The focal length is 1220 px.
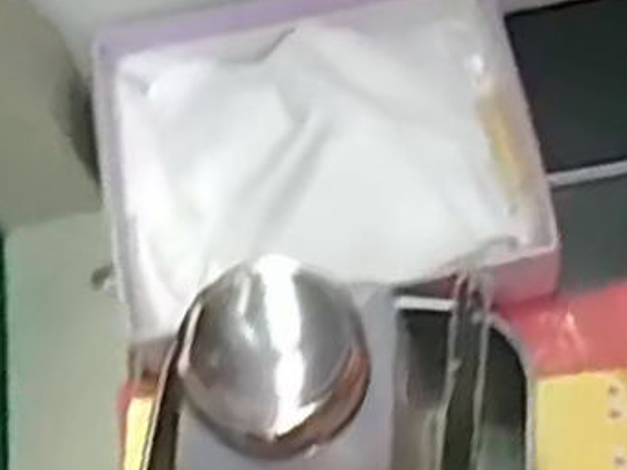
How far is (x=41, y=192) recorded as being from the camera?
40.6 centimetres

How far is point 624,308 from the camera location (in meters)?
0.39

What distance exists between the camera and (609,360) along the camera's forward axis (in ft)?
1.25

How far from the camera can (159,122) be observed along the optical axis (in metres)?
0.42

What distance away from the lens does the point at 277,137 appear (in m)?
0.40

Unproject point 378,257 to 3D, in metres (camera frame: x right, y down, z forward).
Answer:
(0.021, 0.007, 0.390)

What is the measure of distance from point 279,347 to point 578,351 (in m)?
0.13

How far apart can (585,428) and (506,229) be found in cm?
6.9

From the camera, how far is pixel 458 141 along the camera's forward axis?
15.55 inches

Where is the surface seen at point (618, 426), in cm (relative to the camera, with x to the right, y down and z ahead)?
(9.1, 5.8, 36.1)

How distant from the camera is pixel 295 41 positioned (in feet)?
1.38

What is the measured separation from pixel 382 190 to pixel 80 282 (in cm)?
11.0

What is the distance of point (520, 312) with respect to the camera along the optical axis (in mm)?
387

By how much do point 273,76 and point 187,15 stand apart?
3.4 centimetres

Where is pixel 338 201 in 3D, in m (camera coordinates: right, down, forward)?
(0.008, -0.011, 0.393)

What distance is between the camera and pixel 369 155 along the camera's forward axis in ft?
1.29

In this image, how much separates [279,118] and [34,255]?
9.5 centimetres
